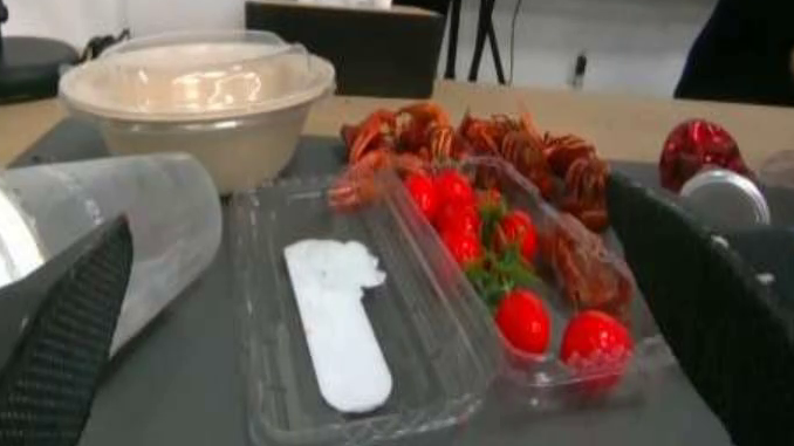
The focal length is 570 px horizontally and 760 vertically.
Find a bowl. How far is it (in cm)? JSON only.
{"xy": [253, 110], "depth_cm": 38.3}
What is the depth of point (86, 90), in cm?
37.6
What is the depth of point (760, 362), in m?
0.076
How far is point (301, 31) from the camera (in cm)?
65.6
